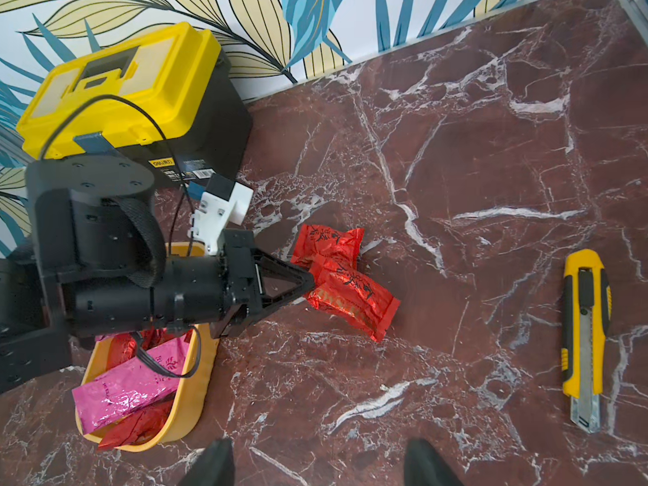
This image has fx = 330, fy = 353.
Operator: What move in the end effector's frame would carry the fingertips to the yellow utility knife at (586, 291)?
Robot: Right: 25.4 centimetres, down: 7.4 centimetres and forward: 21.1 centimetres
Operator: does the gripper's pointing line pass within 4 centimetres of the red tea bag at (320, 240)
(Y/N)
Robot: N
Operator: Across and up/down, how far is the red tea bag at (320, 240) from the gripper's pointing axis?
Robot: Right: 0.2 centimetres and down: 7.7 centimetres
